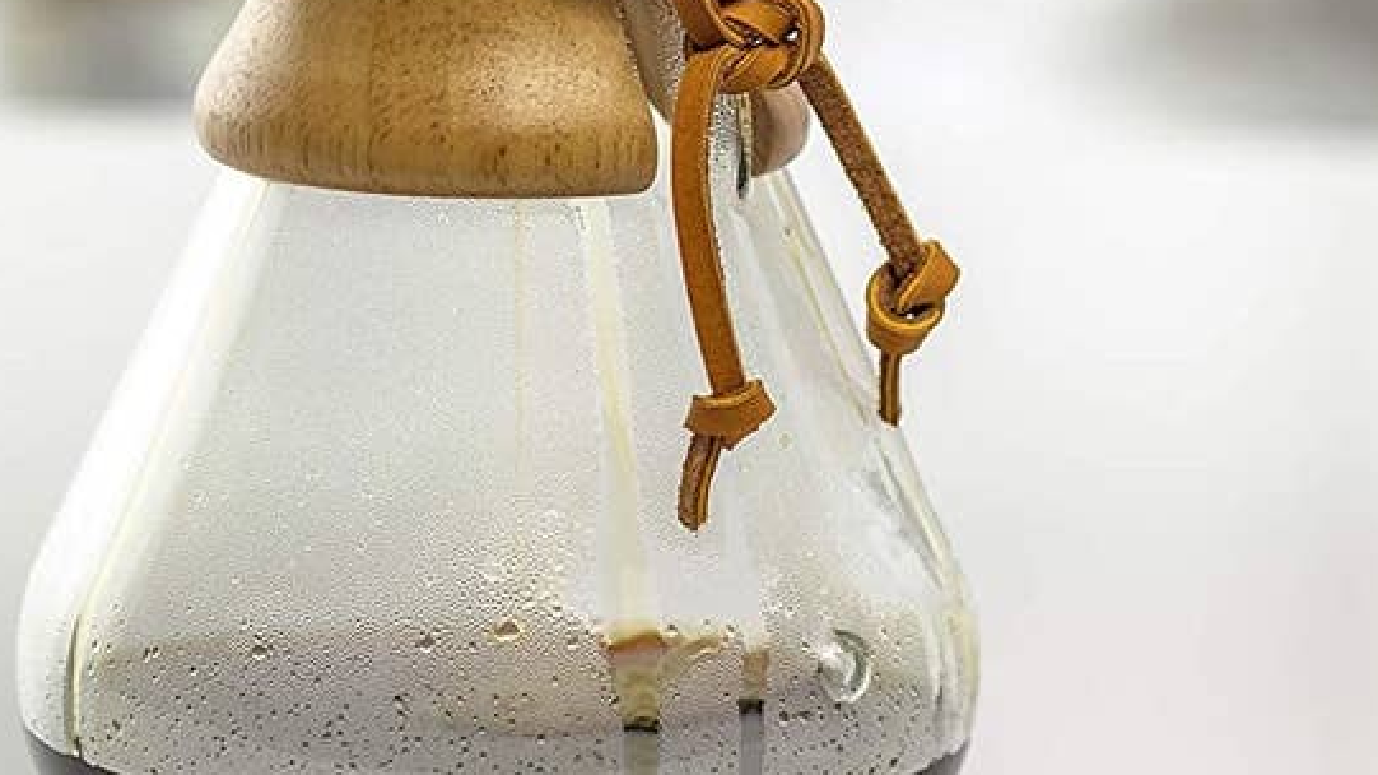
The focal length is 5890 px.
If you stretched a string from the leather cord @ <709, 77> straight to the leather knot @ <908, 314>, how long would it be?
Close to 5.8 cm.
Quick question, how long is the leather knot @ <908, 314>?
It's about 2.5 cm long.
